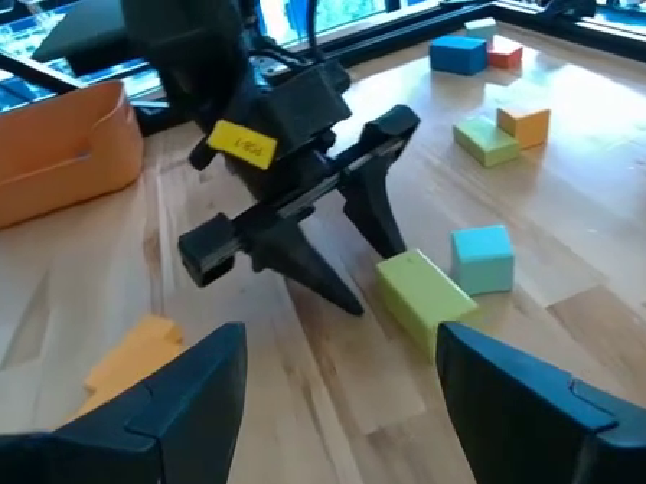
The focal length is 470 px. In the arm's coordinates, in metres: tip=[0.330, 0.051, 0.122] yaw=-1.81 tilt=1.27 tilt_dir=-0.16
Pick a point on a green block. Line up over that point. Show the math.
Green block: pixel (427, 301)
Where the gripper would land: below the picture
Gap right in the picture ≈ 0.031 m
Gap up in the picture ≈ 0.108 m
Picture right, in the arm's axes = (cos(yaw), sin(yaw)) = (cos(-1.81), sin(-1.81)) = (-0.237, -0.972)
Picture up, in the arm's axes = (-sin(yaw), cos(yaw)) = (0.972, -0.237)
Move = gap right * picture right + gap up * picture up = 0.031 * (-0.237, -0.972) + 0.108 * (0.972, -0.237) = (0.098, -0.056) m
New position = tip + move = (0.330, 0.051) + (0.098, -0.056) = (0.428, -0.005) m
Distance to move = sqrt(0.098^2 + (-0.056)^2) = 0.113 m
Already lined up (within 0.02 m)? 0.113 >= 0.02, so no
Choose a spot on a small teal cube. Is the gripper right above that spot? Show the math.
Small teal cube: pixel (482, 245)
Where the gripper would land: below the picture
Gap right in the picture ≈ 0.070 m
Gap up in the picture ≈ 0.144 m
Picture right, in the arm's axes = (cos(yaw), sin(yaw)) = (cos(-1.81), sin(-1.81)) = (-0.237, -0.972)
Picture up, in the arm's axes = (-sin(yaw), cos(yaw)) = (0.972, -0.237)
Move = gap right * picture right + gap up * picture up = 0.070 * (-0.237, -0.972) + 0.144 * (0.972, -0.237) = (0.123, -0.102) m
New position = tip + move = (0.330, 0.051) + (0.123, -0.102) = (0.453, -0.051) m
Distance to move = sqrt(0.123^2 + (-0.102)^2) = 0.160 m
Lined up (within 0.02 m)? 0.160 >= 0.02, so no
